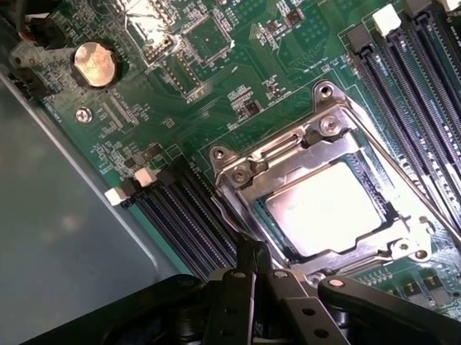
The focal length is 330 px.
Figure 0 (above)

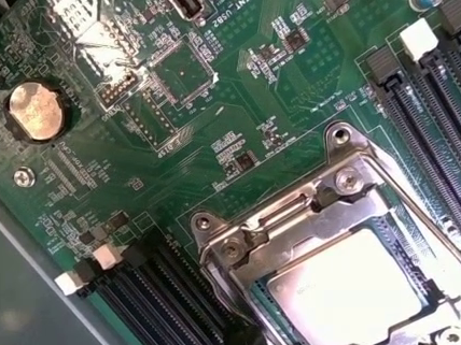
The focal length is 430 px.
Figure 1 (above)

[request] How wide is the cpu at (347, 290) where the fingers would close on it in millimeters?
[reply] 43 millimeters
